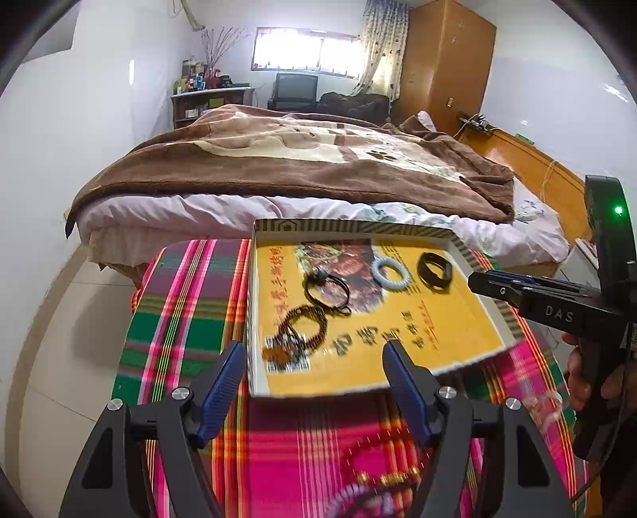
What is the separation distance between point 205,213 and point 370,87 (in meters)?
2.52

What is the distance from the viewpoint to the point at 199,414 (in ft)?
0.23

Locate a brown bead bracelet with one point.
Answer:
(302, 330)

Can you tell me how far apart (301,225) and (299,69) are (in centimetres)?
257.9

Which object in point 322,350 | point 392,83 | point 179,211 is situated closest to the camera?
point 322,350

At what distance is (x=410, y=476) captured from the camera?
14.3cm

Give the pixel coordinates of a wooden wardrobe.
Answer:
[445, 64]

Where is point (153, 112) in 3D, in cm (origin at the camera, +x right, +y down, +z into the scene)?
(-131.4, -133.9, 129.8)

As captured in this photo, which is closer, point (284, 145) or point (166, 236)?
point (166, 236)

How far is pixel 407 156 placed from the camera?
1042 millimetres

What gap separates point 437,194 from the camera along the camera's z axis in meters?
0.75

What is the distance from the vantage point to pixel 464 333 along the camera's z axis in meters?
0.26

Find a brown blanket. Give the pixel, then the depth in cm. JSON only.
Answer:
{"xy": [287, 159], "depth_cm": 70.9}

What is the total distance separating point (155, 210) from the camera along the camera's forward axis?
1.422ft

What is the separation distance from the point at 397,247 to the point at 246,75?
2.60 meters

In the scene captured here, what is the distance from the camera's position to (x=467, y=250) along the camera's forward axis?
0.34m

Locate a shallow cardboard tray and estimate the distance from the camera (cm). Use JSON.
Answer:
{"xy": [350, 224], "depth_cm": 34.3}

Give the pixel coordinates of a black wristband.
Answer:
(434, 271)

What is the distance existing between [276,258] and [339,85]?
2.58 metres

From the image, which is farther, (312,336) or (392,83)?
(392,83)

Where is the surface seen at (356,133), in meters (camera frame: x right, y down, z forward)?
(0.248, -0.900, 1.313)

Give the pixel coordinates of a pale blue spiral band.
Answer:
[392, 274]

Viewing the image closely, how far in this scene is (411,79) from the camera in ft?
5.26
